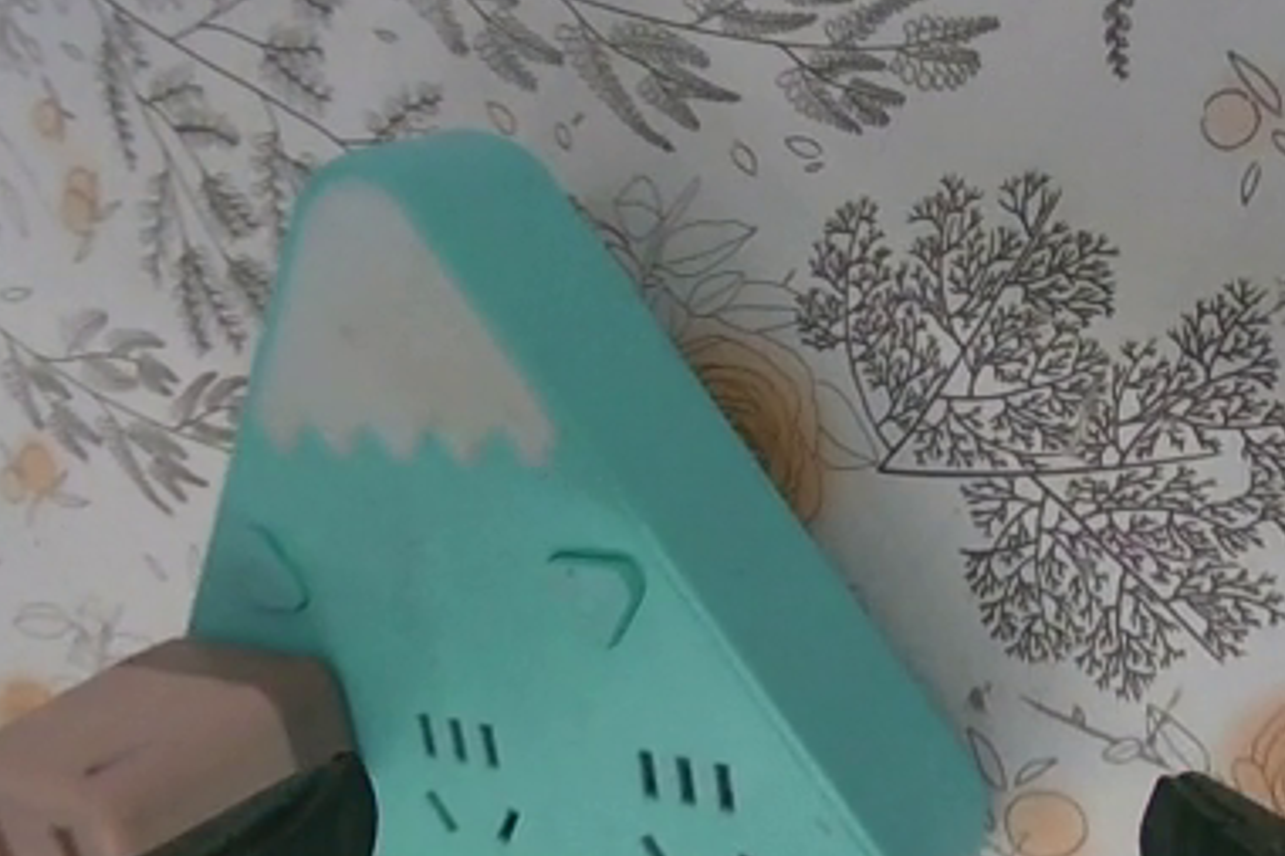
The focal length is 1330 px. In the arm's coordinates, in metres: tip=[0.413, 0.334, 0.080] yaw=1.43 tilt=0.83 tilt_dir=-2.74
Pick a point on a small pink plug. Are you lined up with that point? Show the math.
Small pink plug: pixel (180, 729)
Where the gripper would land, going straight down: (939, 698)
Error right in the picture ≈ -0.097 m
Error up in the picture ≈ -0.005 m
Picture right, in the arm's axes = (cos(yaw), sin(yaw)) = (cos(1.43), sin(1.43)) = (0.140, 0.990)
Picture up, in the arm's axes = (-sin(yaw), cos(yaw)) = (-0.990, 0.140)
Move = error right × picture right + error up × picture up = -0.097 × (0.140, 0.990) + (-0.005) × (-0.990, 0.140) = (-0.009, -0.097) m
Goal = tip + move = (0.413, 0.334) + (-0.009, -0.097) = (0.404, 0.237) m
Distance to move = √((-0.009)² + (-0.097)²) = 0.097 m
Lined up (within 0.02 m)? 0.097 ≥ 0.02, so no
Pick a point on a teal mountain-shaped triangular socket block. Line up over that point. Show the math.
Teal mountain-shaped triangular socket block: pixel (634, 712)
Where the gripper would land, going straight down: (939, 698)
Error right in the picture ≈ -0.036 m
Error up in the picture ≈ 0.000 m
Picture right, in the arm's axes = (cos(yaw), sin(yaw)) = (cos(1.43), sin(1.43)) = (0.140, 0.990)
Picture up, in the arm's axes = (-sin(yaw), cos(yaw)) = (-0.990, 0.140)
Move = error right × picture right + error up × picture up = -0.036 × (0.140, 0.990) + 0.000 × (-0.990, 0.140) = (-0.005, -0.036) m
Goal = tip + move = (0.413, 0.334) + (-0.005, -0.036) = (0.408, 0.298) m
Distance to move = √((-0.005)² + (-0.036)²) = 0.036 m
Lined up before moving (within 0.02 m)? 0.036 ≥ 0.02, so no
